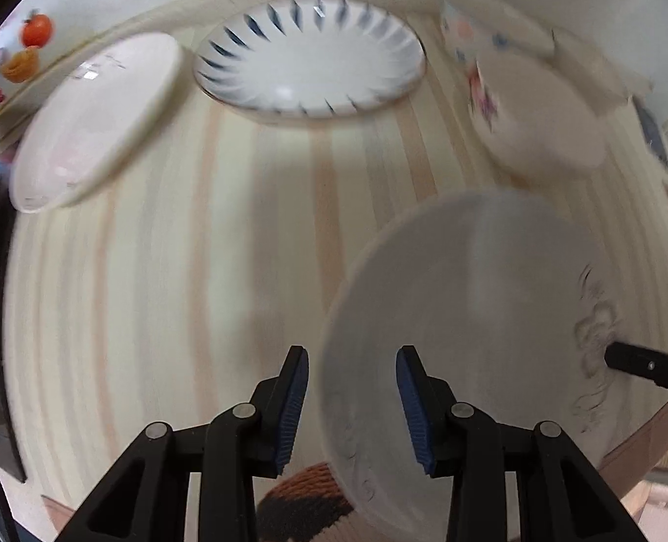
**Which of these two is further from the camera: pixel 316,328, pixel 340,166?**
pixel 340,166

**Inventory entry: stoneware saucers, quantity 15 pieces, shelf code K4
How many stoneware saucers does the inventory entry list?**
15 pieces

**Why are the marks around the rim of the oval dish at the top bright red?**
They're blue, not red.

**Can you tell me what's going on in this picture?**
A black two-fingered gripper hovers over a striped surface set with pale plates, a dish with dark marks around its rim, and some bowls or cups.

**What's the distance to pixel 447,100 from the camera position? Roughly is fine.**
18 cm

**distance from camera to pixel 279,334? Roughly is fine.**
14 cm

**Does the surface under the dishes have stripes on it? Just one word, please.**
Yes

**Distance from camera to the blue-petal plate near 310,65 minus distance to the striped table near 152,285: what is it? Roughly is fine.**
5 cm

